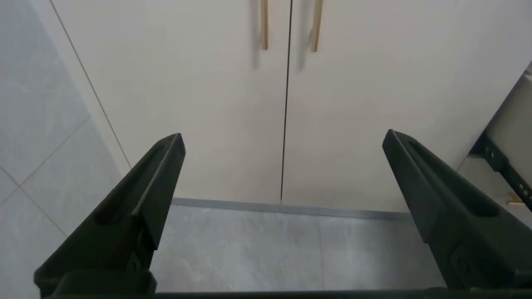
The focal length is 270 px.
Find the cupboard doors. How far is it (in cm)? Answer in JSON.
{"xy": [375, 99], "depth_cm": 48.8}
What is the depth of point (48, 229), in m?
0.50
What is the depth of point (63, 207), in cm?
53.2
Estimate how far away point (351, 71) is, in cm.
45.8
